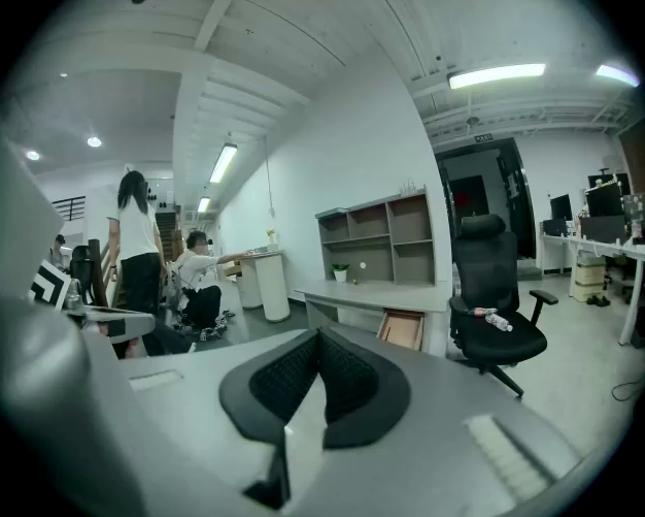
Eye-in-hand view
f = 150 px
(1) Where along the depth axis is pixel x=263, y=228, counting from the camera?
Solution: 238.8 centimeters from the camera.
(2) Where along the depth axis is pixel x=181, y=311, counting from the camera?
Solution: 121.8 centimeters from the camera.
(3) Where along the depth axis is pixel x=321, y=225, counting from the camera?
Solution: 140.4 centimeters from the camera.
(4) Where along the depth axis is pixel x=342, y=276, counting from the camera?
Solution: 127.2 centimeters from the camera.
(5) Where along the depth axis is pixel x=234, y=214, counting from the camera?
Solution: 332.0 centimeters from the camera.
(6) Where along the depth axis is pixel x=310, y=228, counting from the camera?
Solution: 165.0 centimeters from the camera.
